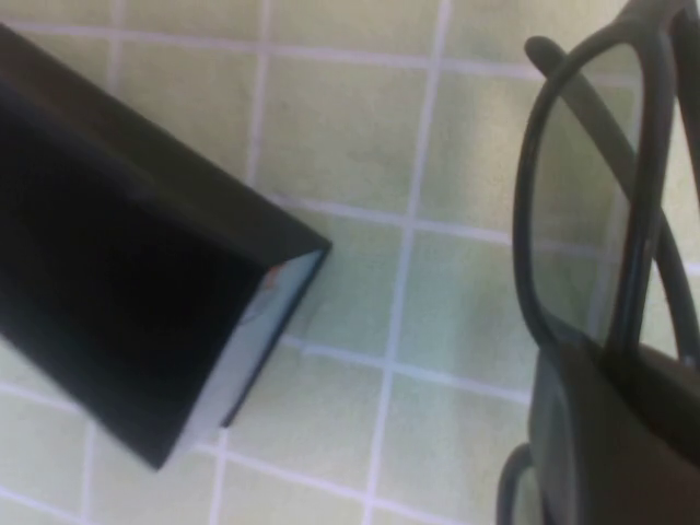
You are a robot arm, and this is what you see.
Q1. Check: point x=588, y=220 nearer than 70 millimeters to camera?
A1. No.

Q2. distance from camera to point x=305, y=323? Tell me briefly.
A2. 194 millimeters, roughly.

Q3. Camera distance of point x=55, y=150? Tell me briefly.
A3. Estimated at 162 millimeters.

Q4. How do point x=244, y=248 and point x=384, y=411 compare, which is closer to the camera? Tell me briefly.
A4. It looks like point x=244, y=248 is nearer.

